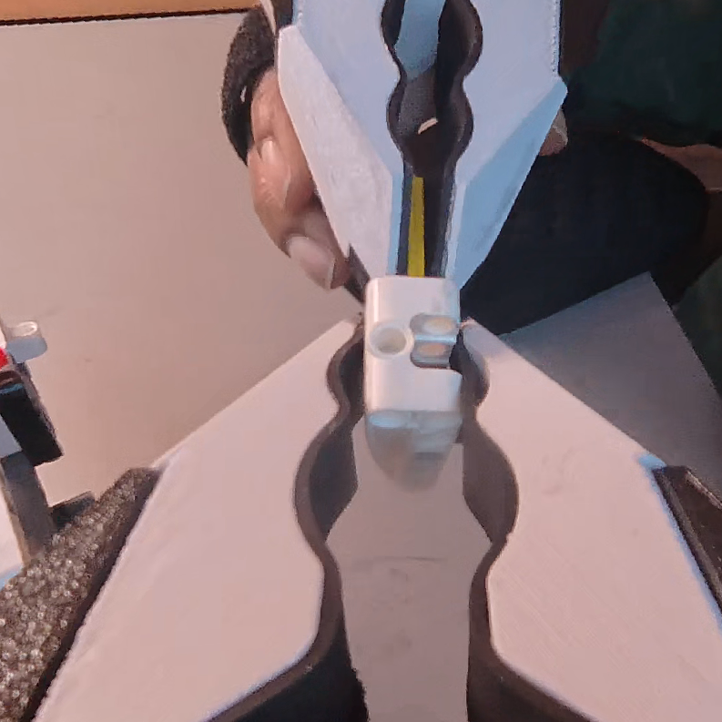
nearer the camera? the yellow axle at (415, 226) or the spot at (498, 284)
the yellow axle at (415, 226)
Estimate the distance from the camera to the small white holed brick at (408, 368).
11.3cm
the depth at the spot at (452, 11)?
17.5cm
